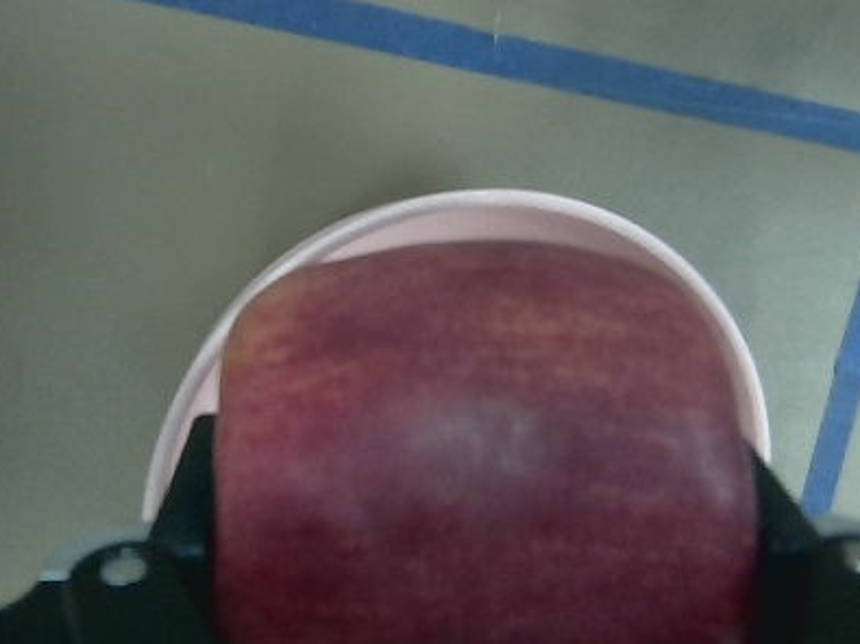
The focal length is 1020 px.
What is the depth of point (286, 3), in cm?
21.8
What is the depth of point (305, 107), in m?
0.223
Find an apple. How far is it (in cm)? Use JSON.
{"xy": [486, 540], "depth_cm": 11.2}
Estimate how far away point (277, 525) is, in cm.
11.5
